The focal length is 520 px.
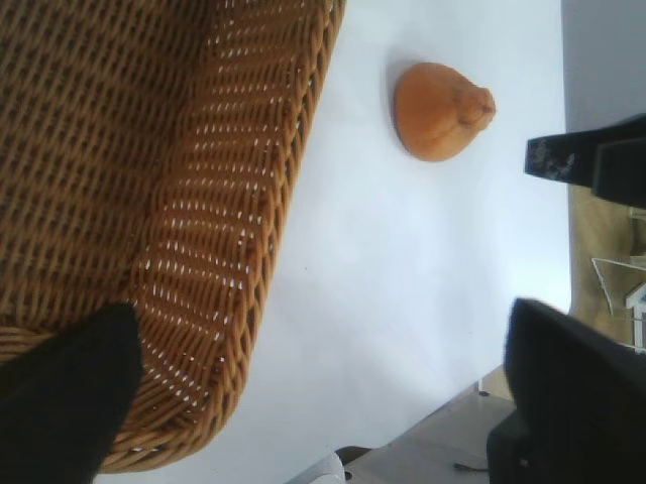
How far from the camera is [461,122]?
42.2 centimetres

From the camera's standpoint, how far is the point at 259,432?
1.221ft

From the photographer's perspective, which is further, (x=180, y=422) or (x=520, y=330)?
(x=180, y=422)

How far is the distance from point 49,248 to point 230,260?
3.43 inches

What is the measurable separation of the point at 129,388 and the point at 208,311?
0.126 metres

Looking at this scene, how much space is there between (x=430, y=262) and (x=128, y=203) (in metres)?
0.307

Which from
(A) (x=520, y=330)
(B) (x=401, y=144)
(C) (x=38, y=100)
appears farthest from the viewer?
(B) (x=401, y=144)

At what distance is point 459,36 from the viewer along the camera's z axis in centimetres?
51.2

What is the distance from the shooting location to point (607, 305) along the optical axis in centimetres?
296.0

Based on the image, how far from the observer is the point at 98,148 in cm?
26.5

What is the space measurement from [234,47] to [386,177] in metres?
0.198

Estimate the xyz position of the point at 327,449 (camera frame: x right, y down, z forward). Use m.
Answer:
(-0.001, 0.177, 0.420)

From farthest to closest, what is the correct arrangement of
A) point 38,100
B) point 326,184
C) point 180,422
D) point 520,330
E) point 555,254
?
point 555,254 → point 326,184 → point 38,100 → point 180,422 → point 520,330

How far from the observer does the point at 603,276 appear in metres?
2.894

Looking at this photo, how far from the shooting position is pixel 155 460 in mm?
204

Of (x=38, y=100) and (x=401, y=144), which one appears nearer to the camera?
(x=38, y=100)

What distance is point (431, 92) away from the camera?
0.432m

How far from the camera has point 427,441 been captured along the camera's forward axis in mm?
513

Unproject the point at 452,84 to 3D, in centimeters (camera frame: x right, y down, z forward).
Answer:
(10.1, -11.8, 42.7)

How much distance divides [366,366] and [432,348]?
0.095m

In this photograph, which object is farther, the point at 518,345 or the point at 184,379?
the point at 184,379

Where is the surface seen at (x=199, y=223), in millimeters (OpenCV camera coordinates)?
(-66, -3, 265)

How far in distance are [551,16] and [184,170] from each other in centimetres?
55.5
